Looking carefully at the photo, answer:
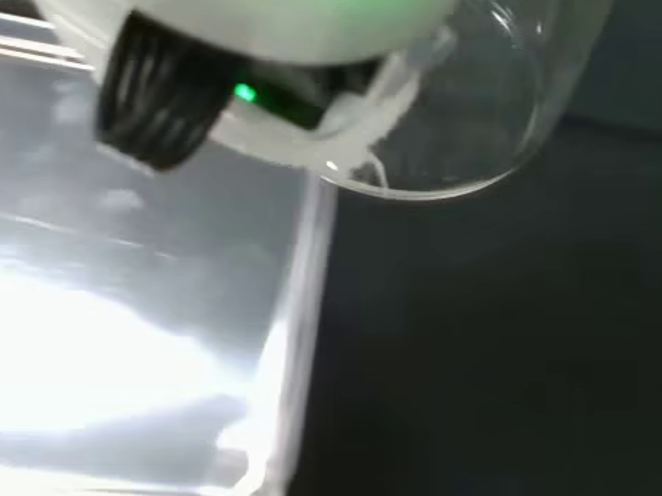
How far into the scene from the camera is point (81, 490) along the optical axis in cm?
19.4

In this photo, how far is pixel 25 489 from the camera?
0.193m

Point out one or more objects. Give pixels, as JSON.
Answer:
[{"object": "balance pan", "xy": [72, 341]}]

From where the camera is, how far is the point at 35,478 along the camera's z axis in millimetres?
195

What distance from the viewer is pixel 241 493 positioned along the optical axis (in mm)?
197
